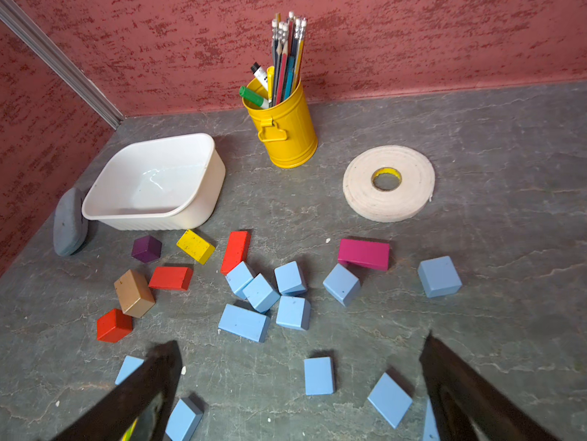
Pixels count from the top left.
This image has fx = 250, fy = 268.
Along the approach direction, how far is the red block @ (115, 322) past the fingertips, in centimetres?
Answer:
Estimated 17.7 cm.
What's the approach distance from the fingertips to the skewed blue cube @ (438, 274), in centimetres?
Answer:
Roughly 14.3 cm ahead of the tips.
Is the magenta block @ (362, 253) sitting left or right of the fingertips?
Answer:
Right!
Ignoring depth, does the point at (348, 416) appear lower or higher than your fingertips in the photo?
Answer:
In the photo, the point at (348, 416) appears lower than the fingertips.
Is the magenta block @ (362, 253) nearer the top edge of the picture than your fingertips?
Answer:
Yes.
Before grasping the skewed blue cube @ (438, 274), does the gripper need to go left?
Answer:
No.
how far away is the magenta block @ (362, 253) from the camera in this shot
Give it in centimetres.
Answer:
Somewhere near 30.6 cm.
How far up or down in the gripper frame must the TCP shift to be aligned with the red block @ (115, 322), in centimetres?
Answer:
The gripper's vertical error to the red block @ (115, 322), expressed in its own frame, is 18.4 cm down.
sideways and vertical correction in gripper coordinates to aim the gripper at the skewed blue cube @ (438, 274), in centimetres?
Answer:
Move 14.4 cm right and 7.8 cm down.
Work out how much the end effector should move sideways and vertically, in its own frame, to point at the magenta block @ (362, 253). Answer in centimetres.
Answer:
Move the gripper 7.8 cm right and 8.7 cm down.
